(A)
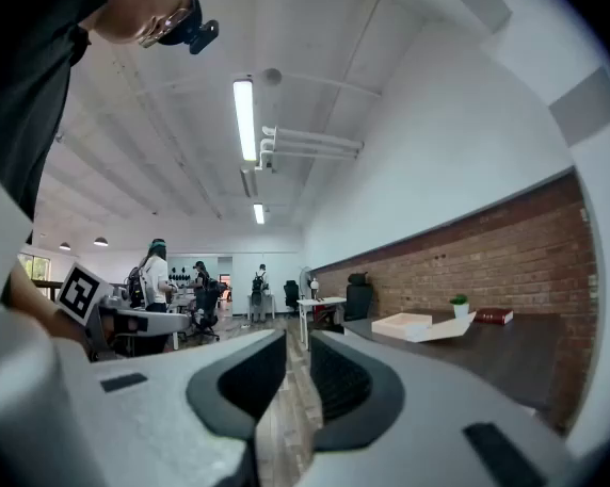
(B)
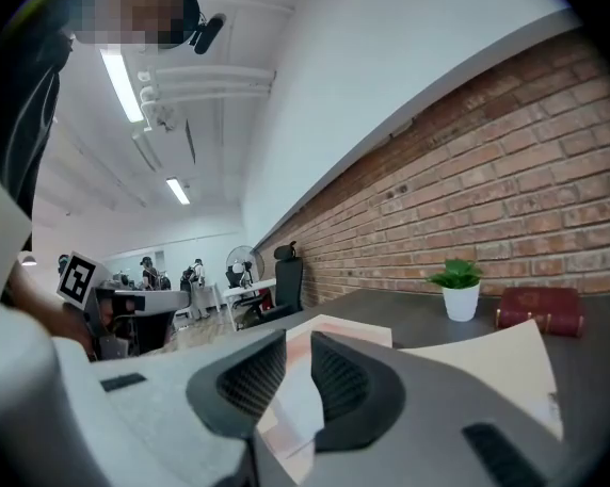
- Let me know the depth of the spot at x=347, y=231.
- It's about 3.2 ft away.
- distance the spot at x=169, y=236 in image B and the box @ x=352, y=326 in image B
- Around 16.6 ft, point to point.
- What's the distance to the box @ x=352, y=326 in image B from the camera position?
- It's about 1.3 ft away.
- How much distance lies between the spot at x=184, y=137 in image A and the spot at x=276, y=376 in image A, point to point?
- I'd say 11.2 ft.
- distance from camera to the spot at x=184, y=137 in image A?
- It's roughly 6.8 ft from the lens.
